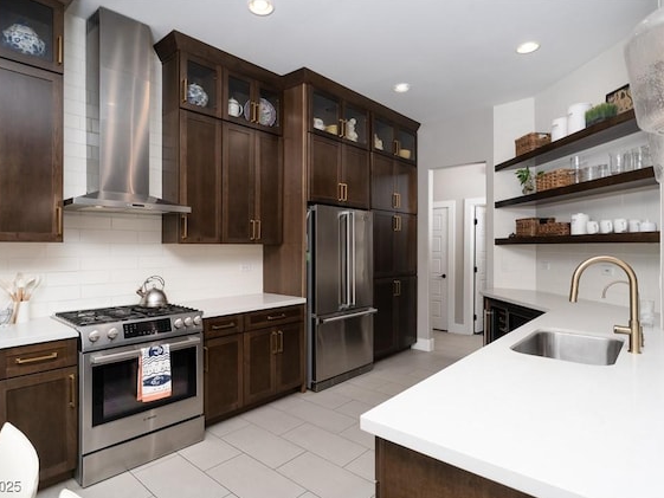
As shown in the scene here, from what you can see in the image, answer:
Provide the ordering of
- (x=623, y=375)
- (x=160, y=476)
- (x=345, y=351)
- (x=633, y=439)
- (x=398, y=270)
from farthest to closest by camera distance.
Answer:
(x=398, y=270), (x=345, y=351), (x=160, y=476), (x=623, y=375), (x=633, y=439)

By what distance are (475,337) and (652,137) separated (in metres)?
4.76

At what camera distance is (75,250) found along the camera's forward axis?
2718mm

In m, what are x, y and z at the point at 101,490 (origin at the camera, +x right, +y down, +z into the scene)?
(-1.29, 1.35, 2.16)

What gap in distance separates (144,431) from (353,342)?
2079 mm

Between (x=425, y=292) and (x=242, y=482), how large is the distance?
345 cm

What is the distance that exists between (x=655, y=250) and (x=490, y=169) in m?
1.90

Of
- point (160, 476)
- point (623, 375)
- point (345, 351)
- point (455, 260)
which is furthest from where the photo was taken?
point (455, 260)

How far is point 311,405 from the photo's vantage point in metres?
3.34

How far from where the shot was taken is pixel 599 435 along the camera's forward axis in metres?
0.90

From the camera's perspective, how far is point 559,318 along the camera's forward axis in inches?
94.0

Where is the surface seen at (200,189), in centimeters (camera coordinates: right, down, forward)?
(-105, -47, 307)

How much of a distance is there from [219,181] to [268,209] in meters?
0.55

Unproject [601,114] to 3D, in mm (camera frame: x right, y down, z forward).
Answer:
(2024, -1011, 2884)

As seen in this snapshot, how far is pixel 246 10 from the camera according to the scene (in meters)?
2.61

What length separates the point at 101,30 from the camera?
2594 mm

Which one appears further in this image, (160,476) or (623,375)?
(160,476)

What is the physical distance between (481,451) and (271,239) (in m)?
2.96

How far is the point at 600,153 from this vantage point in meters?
3.31

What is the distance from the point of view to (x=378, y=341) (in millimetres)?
4506

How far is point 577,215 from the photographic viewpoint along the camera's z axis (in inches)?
127

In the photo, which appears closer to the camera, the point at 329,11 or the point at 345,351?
the point at 329,11

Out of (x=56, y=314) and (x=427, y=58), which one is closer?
(x=56, y=314)
